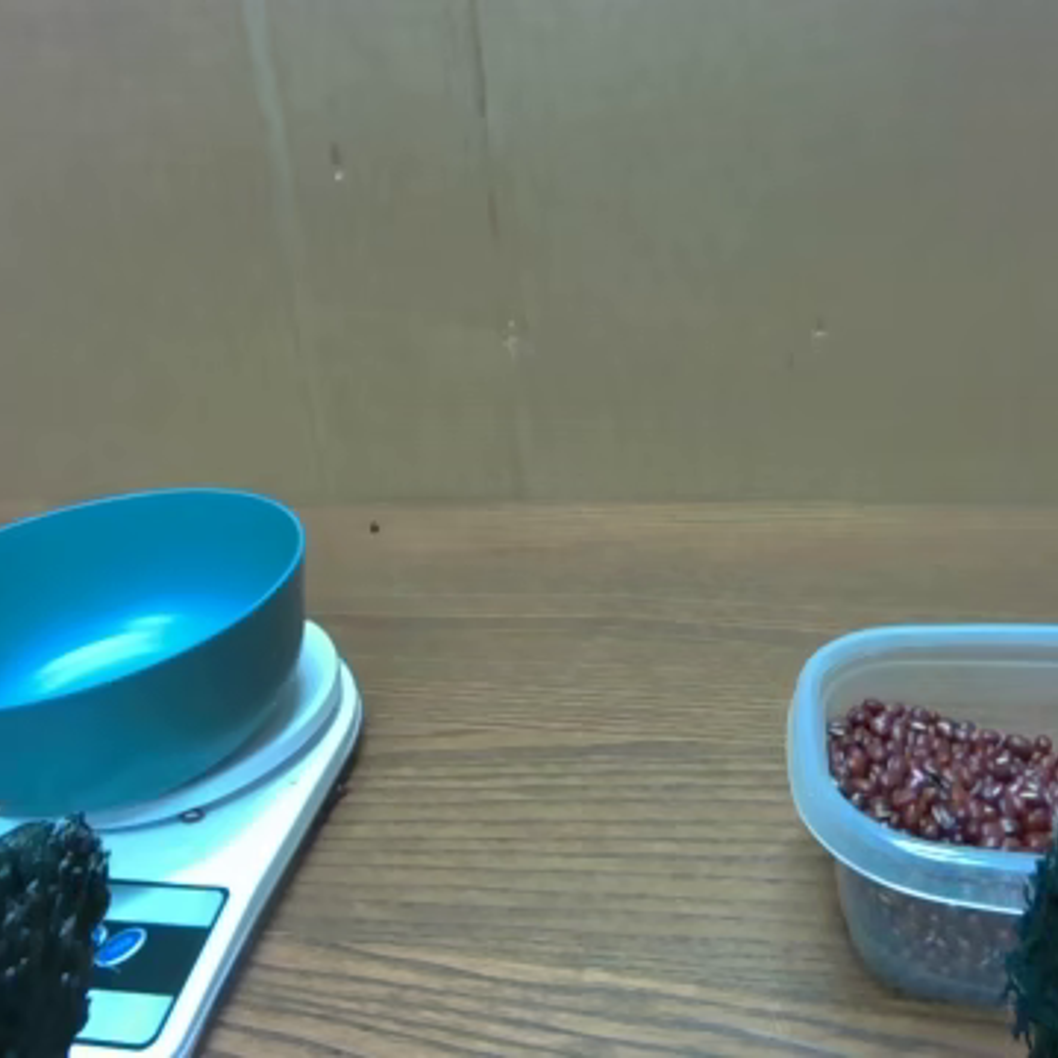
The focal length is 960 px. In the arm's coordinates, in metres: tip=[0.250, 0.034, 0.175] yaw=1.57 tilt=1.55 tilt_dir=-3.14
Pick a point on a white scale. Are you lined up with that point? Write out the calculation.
White scale: at (207, 847)
Where the gripper would land if it went straight down: below the image
Gap right in the image: about -0.145 m
Gap up in the image: about 0.184 m
Image right, in the arm's axes = (cos(yaw), sin(yaw)) = (cos(1.57), sin(1.57)) = (0.001, 1.000)
Image up, in the arm's axes = (-sin(yaw), cos(yaw)) = (-1.000, 0.001)
Move = gap right * image right + gap up * image up = -0.145 * (0.001, 1.000) + 0.184 * (-1.000, 0.001) = (-0.184, -0.145) m
Goal = tip + move = (0.250, 0.034) + (-0.184, -0.145) = (0.066, -0.111) m
Length of the move = sqrt((-0.184)^2 + (-0.145)^2) = 0.234 m
Lined up (within 0.02 m)? 0.234 >= 0.02, so no
